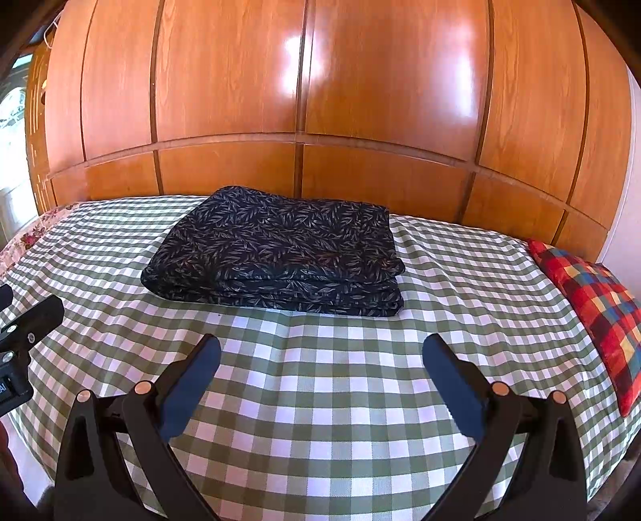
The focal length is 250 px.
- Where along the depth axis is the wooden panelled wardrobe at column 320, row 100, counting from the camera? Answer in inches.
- 15.7 inches
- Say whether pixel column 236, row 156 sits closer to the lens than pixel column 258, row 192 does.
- No
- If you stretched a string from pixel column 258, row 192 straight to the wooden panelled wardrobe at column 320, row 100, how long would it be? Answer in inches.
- 9.0 inches
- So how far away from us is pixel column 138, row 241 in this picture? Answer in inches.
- 13.5 inches
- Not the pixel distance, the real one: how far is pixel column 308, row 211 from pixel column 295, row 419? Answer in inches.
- 10.2 inches
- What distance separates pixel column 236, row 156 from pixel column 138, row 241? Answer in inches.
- 10.8 inches
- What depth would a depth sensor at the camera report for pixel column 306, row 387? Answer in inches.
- 7.0 inches
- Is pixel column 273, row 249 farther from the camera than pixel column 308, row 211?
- No
